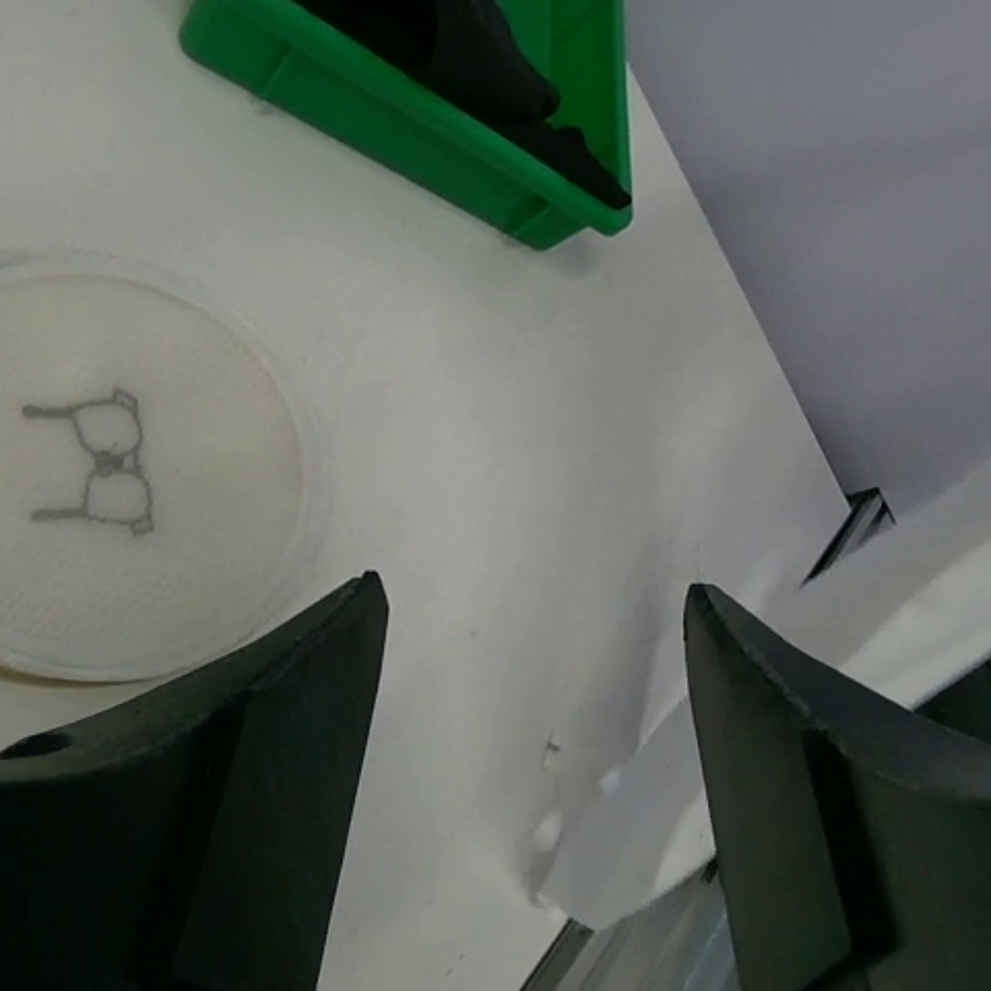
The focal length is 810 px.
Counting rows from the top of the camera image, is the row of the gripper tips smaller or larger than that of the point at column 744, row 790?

smaller

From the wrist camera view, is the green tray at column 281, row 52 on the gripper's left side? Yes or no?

yes

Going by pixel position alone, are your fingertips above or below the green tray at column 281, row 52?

below

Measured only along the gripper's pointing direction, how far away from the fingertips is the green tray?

29.1 cm

